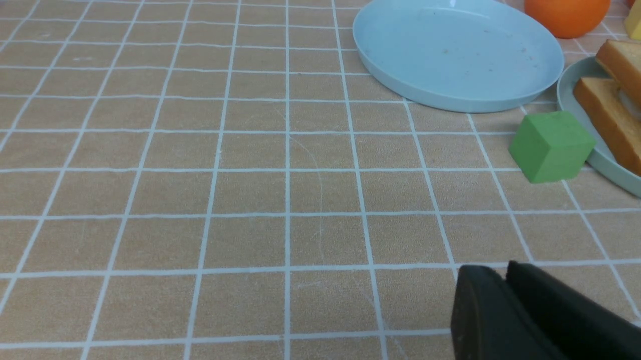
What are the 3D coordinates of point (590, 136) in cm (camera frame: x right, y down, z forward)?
(17.8, -3.2, 30.2)

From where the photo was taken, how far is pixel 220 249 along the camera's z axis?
10.38 inches

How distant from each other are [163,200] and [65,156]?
0.081m

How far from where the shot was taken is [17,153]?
0.306m

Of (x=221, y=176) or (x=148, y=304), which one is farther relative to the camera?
(x=221, y=176)

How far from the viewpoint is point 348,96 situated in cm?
37.2

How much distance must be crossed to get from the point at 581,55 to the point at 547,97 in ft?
0.308

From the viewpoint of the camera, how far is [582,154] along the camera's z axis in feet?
0.998

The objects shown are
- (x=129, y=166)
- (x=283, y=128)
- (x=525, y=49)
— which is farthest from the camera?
(x=525, y=49)

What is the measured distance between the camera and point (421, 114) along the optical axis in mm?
361

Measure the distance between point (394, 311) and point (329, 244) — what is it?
0.055 meters

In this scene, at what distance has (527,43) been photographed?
43.2 centimetres

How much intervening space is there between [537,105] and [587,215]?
0.386ft

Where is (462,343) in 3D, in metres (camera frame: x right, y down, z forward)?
(0.033, 0.037, 0.107)

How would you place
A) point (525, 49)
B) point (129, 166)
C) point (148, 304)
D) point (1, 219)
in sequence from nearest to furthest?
1. point (148, 304)
2. point (1, 219)
3. point (129, 166)
4. point (525, 49)

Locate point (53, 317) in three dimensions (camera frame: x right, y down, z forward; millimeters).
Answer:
(-136, 67, 230)

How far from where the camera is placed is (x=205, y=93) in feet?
1.190

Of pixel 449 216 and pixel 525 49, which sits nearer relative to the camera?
pixel 449 216

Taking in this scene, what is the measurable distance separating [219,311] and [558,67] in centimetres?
33.8

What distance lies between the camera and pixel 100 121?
1.089 feet

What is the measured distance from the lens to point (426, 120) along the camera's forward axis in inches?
14.05

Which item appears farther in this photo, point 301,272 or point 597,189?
point 597,189

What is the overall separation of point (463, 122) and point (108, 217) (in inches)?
10.41
